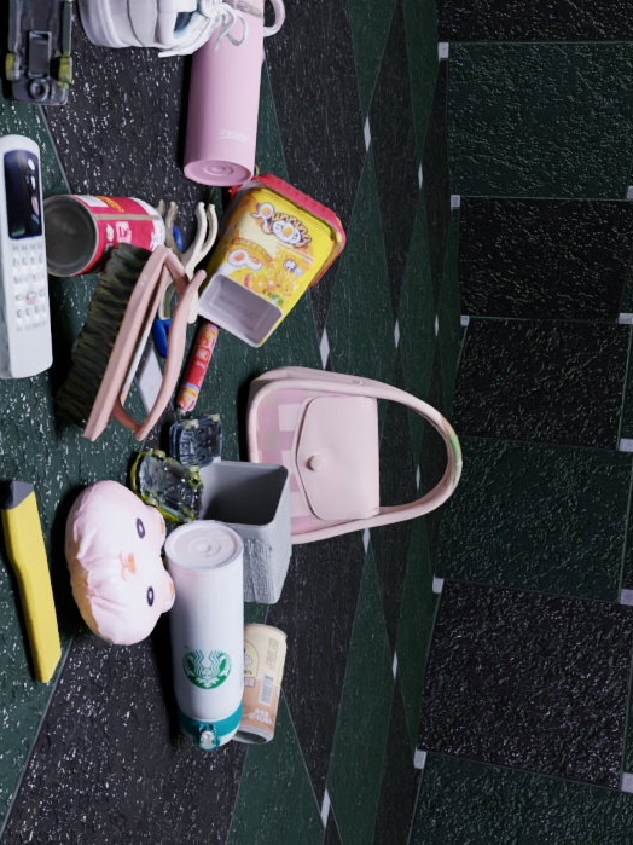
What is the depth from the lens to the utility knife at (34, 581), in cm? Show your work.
Edge pixels: (11, 481), (50, 681)
Real span across the line of sight ~ 13.5 cm
Apparent span = sqrt((50 - 11)**2 + (681 - 481)**2) = 204 px
Focal length ~ 1110 px
Distance = focal length * real span / apparent span = 1110 * 13.5 / 204 = 73.5 cm
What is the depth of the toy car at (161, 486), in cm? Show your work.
Edge pixels: (165, 453), (166, 518)
Real span across the line of sight ~ 5.5 cm
Apparent span = sqrt((166 - 165)**2 + (518 - 453)**2) = 65 px
Distance = focal length * real span / apparent span = 1110 * 5.5 / 65 = 93.9 cm
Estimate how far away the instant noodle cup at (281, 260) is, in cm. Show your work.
Edge pixels: (306, 194), (223, 330)
Real span across the line of sight ~ 15.2 cm
Apparent span = sqrt((306 - 223)**2 + (330 - 194)**2) = 159 px
Distance = focal length * real span / apparent span = 1110 * 15.2 / 159 = 106.1 cm
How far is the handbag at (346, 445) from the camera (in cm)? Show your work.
Edge pixels: (247, 454), (462, 454)
Real span across the line of sight ~ 23.7 cm
Apparent span = 462 - 247 = 215 px
Distance = focal length * real span / apparent span = 1110 * 23.7 / 215 = 122.4 cm
